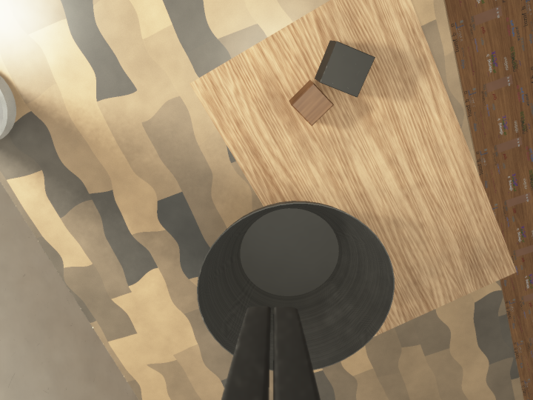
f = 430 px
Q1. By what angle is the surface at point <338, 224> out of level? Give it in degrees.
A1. roughly 61°

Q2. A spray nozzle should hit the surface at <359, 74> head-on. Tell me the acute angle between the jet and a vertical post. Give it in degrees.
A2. roughly 0°

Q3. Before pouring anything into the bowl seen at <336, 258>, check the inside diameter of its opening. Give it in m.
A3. roughly 0.203 meters

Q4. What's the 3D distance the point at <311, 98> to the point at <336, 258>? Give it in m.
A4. roughly 0.204 meters

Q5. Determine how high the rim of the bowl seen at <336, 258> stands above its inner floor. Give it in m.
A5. roughly 0.088 meters

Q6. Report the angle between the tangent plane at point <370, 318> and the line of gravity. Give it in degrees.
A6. roughly 20°

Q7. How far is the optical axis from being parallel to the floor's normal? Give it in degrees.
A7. roughly 21°

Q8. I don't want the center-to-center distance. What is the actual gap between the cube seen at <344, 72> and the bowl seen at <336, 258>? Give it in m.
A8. roughly 0.111 meters

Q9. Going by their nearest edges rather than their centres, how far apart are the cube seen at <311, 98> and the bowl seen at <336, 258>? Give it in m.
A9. roughly 0.078 meters

